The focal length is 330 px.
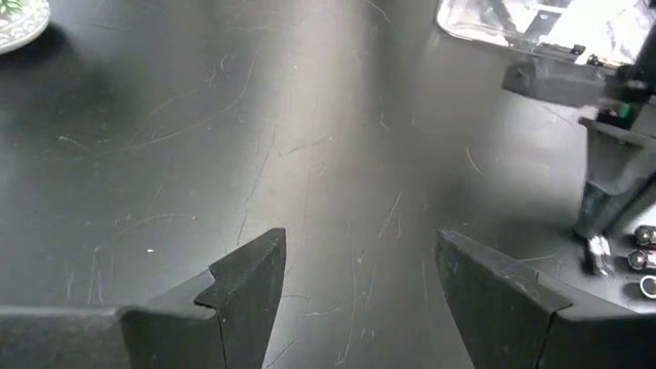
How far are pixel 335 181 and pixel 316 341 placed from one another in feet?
0.37

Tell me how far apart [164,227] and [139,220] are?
1.8cm

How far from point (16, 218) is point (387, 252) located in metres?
0.25

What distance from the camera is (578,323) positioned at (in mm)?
52

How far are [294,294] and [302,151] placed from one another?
0.11 metres

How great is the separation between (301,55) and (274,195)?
163 millimetres

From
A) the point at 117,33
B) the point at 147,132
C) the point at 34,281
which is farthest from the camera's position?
the point at 117,33

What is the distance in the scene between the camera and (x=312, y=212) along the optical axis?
23.6 cm

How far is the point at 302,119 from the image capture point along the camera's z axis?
0.929 feet

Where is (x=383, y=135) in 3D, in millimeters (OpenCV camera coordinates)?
(44, -46, 280)

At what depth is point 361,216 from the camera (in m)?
0.24

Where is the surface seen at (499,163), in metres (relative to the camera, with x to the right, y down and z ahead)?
(0.139, -0.022, 0.273)

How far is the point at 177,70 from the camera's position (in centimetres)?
30.7

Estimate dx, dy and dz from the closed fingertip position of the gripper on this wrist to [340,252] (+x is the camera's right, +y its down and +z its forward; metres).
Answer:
(-0.004, 0.023, 0.112)

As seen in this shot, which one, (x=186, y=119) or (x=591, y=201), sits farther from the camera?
(x=186, y=119)

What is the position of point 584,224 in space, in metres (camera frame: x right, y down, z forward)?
(0.179, 0.025, 0.233)

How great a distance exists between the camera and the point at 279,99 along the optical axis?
294 millimetres

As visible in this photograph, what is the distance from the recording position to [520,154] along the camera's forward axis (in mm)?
279

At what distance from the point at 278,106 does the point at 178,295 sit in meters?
0.24

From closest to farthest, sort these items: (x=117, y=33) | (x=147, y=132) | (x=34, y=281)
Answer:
(x=34, y=281) → (x=147, y=132) → (x=117, y=33)

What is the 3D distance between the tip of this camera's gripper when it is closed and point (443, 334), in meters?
0.13

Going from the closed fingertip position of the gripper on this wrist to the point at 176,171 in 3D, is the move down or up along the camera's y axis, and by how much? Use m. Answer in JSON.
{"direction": "up", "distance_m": 0.033}

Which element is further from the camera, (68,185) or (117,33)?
(117,33)

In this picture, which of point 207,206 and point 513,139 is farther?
point 513,139

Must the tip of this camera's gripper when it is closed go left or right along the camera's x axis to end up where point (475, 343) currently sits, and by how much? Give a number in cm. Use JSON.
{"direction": "right", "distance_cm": 2.6}

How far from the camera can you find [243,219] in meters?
0.23

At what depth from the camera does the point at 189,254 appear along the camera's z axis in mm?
215
